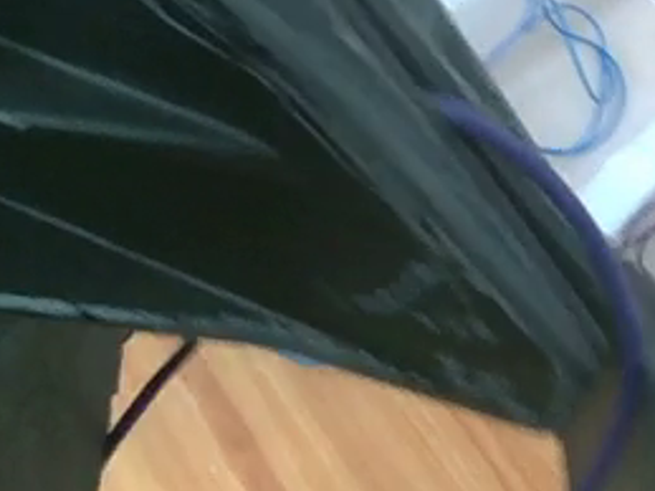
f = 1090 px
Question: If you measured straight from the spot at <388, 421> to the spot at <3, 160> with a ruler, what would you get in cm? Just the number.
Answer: 41.1

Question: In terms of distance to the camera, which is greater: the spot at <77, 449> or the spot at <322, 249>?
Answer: spot at <77, 449>

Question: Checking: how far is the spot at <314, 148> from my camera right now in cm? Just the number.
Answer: 8.5

